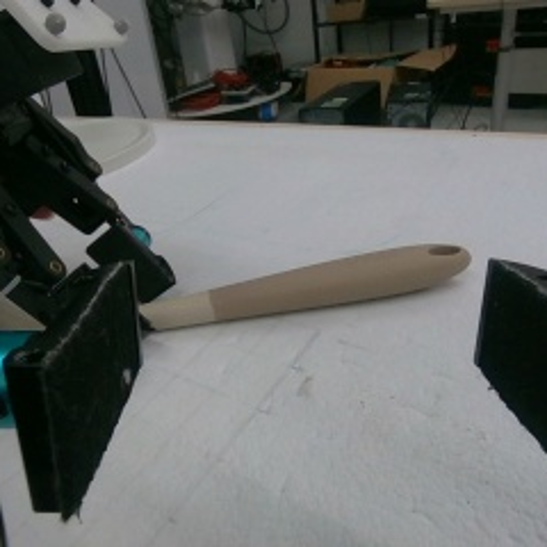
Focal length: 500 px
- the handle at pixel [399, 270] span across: 1.9 centimetres
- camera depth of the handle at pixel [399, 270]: 21.1 centimetres
